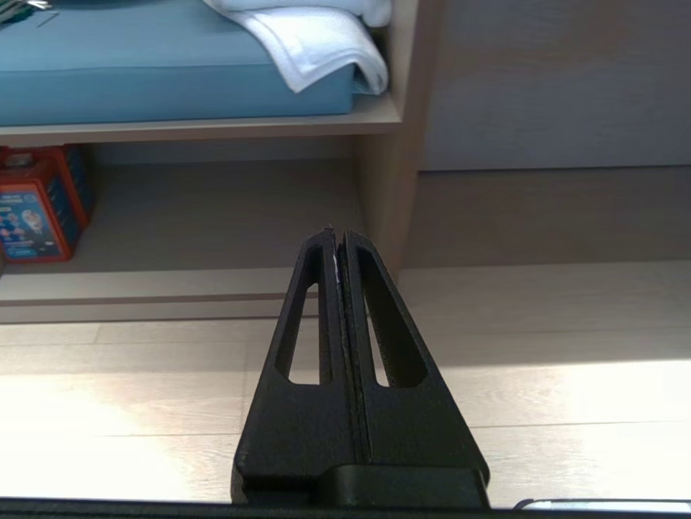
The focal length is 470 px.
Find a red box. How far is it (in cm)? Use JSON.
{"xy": [17, 193], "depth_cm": 87.7}
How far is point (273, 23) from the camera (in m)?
0.662
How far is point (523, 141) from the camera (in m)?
1.275
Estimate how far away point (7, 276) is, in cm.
96.1
